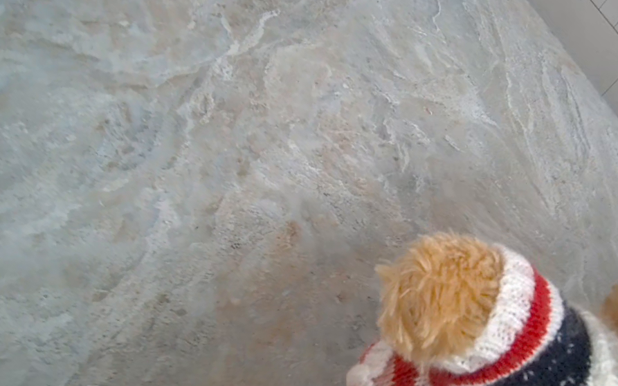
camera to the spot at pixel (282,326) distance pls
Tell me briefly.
In this image, the depth of the spot at pixel (282,326) is roughly 31.9 centimeters.
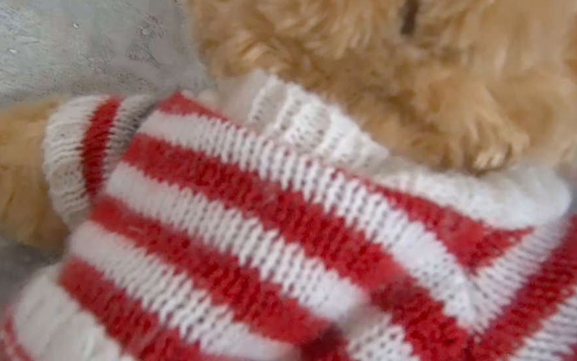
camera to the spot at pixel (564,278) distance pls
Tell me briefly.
In this image, the depth of the spot at pixel (564,278) is roughly 9.2 centimeters.
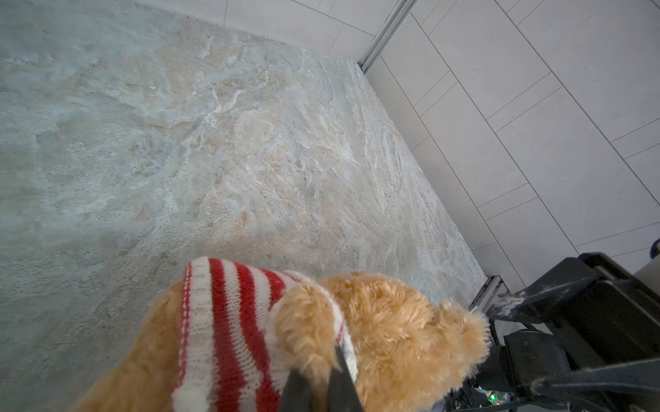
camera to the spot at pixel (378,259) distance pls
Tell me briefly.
In this image, the depth of the spot at pixel (378,259) is roughly 42.5 centimeters.
